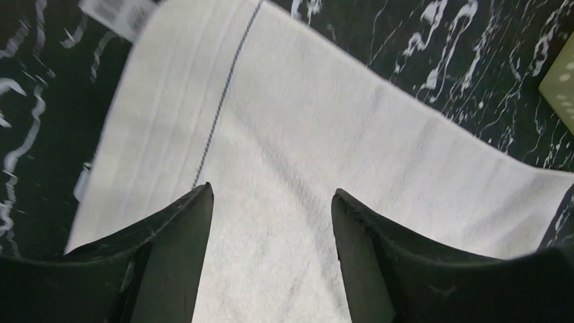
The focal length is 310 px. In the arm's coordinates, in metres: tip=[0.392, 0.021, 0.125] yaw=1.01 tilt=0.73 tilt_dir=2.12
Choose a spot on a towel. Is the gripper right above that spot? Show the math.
Towel: pixel (251, 112)
Spot straight below the gripper: (224, 150)
Offset right in the picture ≈ 0.024 m
Offset up in the picture ≈ 0.030 m
Picture right, in the arm's axes = (cos(yaw), sin(yaw)) = (cos(1.01), sin(1.01)) = (0.532, 0.847)
Picture up, in the arm's axes = (-sin(yaw), cos(yaw)) = (-0.847, 0.532)
Move = offset right × picture right + offset up × picture up = 0.024 × (0.532, 0.847) + 0.030 × (-0.847, 0.532) = (-0.013, 0.036) m
Goal = tip + move = (0.392, 0.021) + (-0.013, 0.036) = (0.379, 0.057) m
Distance to move = √((-0.013)² + 0.036²) = 0.038 m
Lined up (within 0.02 m)? 0.038 ≥ 0.02, so no
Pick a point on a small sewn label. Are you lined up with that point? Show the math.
Small sewn label: pixel (112, 2)
Spot straight below the gripper: (224, 150)
Offset right in the picture ≈ -0.068 m
Offset up in the picture ≈ 0.103 m
Picture right, in the arm's axes = (cos(yaw), sin(yaw)) = (cos(1.01), sin(1.01)) = (0.532, 0.847)
Picture up, in the arm's axes = (-sin(yaw), cos(yaw)) = (-0.847, 0.532)
Move = offset right × picture right + offset up × picture up = -0.068 × (0.532, 0.847) + 0.103 × (-0.847, 0.532) = (-0.123, -0.003) m
Goal = tip + move = (0.392, 0.021) + (-0.123, -0.003) = (0.269, 0.018) m
Distance to move = √((-0.123)² + (-0.003)²) = 0.123 m
Lined up (within 0.02 m)? 0.123 ≥ 0.02, so no
